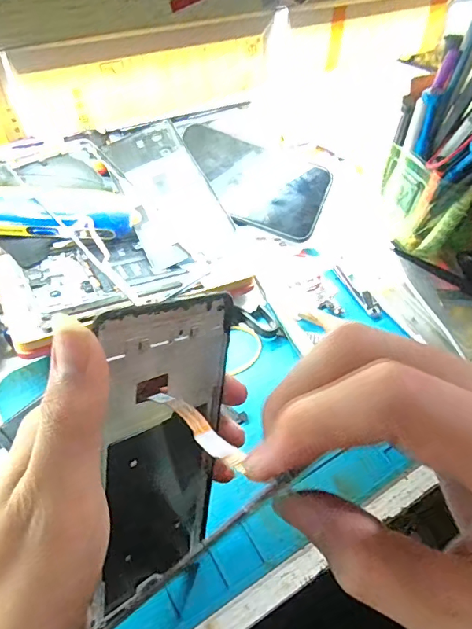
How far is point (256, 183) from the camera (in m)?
0.40
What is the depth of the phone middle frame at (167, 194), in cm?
39.6
